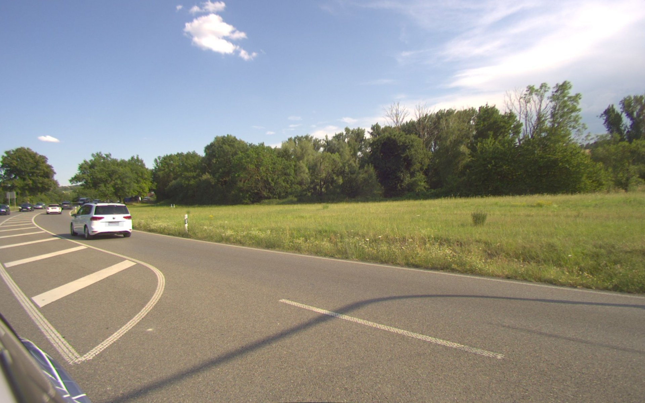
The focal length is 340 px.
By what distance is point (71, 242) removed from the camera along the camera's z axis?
1425cm

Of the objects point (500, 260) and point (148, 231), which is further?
point (148, 231)

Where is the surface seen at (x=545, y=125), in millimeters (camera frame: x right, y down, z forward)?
(29224, -9376, 42926)

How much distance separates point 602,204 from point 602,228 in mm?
7691

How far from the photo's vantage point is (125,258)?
9.80 metres

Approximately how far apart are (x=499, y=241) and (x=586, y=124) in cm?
4022

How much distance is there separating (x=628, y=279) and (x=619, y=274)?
0.29 metres

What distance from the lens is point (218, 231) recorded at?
14318 millimetres

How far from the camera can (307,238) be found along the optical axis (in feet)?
39.9

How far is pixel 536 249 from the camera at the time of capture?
7.91 meters

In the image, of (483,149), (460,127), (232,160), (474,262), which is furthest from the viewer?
(232,160)

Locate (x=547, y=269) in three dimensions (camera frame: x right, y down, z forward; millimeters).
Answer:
(4814, 1413, 7005)

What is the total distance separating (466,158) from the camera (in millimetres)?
53165

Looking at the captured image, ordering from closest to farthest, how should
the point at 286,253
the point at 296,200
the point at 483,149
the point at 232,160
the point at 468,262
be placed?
the point at 468,262
the point at 286,253
the point at 483,149
the point at 296,200
the point at 232,160

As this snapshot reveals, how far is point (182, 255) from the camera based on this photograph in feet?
34.3

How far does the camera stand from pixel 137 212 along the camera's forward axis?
14722 mm

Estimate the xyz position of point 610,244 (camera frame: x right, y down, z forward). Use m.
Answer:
(6.49, 0.96, 7.42)

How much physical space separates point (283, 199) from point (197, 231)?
60582mm

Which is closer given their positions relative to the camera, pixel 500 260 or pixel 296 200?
pixel 500 260

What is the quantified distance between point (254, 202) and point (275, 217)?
5875cm

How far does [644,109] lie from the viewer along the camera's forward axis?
58658 mm

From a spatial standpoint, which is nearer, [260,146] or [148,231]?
[148,231]

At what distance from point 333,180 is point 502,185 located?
30.7 m
